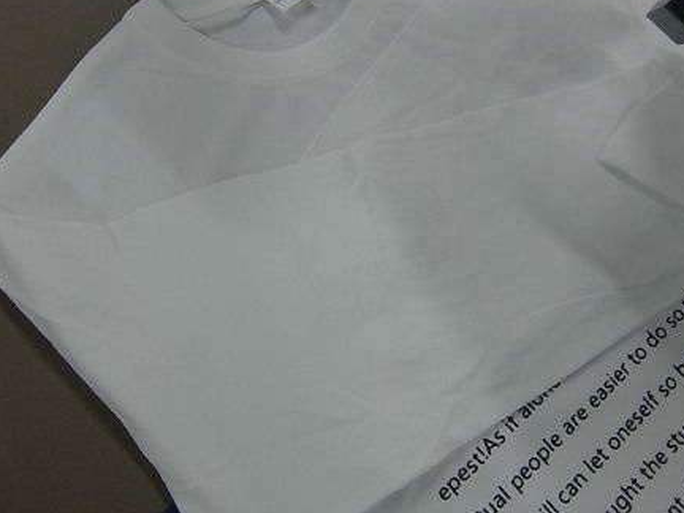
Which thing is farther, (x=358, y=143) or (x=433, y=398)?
(x=358, y=143)

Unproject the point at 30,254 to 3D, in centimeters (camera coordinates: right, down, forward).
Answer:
(-17.7, -0.1, 41.6)

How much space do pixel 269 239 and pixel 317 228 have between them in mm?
29

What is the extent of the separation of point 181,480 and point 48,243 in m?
0.155

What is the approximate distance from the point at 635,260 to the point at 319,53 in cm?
23.7

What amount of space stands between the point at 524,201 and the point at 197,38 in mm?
234

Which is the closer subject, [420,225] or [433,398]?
[433,398]

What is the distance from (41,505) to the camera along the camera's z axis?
0.374 metres

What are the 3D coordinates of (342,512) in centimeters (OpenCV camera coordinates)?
(0.0, 13.2, 38.2)

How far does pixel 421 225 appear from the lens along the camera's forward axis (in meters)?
0.443

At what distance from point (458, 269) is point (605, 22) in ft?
0.707

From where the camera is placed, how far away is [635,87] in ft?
1.604

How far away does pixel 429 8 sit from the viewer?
50.0 centimetres

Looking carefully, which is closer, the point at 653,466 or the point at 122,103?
the point at 653,466

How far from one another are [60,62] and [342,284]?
0.754ft

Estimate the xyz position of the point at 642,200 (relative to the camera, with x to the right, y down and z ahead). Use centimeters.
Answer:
(18.6, -3.5, 45.9)

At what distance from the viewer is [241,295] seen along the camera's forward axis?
419mm

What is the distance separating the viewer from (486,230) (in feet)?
1.460

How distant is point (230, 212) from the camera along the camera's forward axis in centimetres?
43.7

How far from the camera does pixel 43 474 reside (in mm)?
379

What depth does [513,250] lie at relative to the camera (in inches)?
17.40
